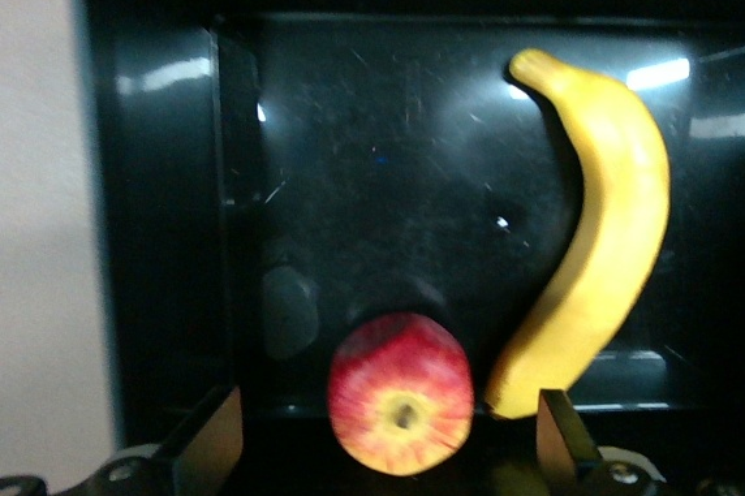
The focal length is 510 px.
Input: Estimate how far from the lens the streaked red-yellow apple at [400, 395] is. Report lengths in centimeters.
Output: I'd say 21.9 cm.
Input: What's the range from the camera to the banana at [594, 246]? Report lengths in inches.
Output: Somewhere near 9.6 in.
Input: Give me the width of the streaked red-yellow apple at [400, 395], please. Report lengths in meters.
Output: Approximately 0.064 m.
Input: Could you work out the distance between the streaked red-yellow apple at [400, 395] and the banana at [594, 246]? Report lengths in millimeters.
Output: It comes to 115 mm.
